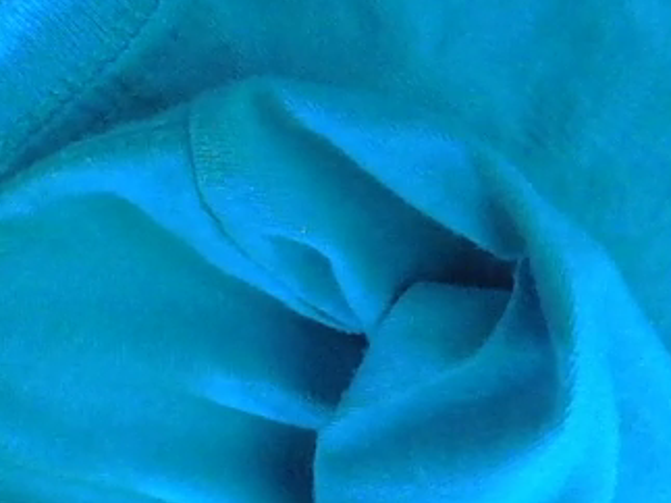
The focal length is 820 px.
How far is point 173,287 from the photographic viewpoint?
123 millimetres

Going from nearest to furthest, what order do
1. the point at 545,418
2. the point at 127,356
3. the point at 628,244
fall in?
the point at 545,418 < the point at 127,356 < the point at 628,244

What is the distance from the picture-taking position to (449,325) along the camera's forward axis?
0.113 m

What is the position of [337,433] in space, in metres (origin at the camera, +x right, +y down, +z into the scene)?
(0.000, 0.027, 0.121)

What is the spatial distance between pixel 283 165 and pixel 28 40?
39mm

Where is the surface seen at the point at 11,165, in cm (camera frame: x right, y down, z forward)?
(-4.6, -1.2, 11.3)

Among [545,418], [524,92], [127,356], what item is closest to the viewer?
[545,418]

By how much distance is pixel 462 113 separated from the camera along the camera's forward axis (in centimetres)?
14.3

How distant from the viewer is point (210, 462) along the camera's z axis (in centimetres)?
13.5

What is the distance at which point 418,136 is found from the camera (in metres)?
0.103

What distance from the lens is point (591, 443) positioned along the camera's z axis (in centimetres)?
11.1

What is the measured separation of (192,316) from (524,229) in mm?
53

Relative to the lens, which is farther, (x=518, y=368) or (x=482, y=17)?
(x=482, y=17)

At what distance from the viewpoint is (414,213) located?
0.111 metres

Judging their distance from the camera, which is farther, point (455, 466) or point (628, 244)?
point (628, 244)

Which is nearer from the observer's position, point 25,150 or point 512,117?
point 25,150

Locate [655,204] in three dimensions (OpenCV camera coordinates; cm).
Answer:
(6.3, -0.9, 16.8)

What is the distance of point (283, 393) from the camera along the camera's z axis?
13.4cm

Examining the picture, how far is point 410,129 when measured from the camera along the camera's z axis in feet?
0.337

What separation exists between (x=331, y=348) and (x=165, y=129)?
1.99 inches

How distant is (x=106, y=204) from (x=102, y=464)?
44 mm

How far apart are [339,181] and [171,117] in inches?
0.90
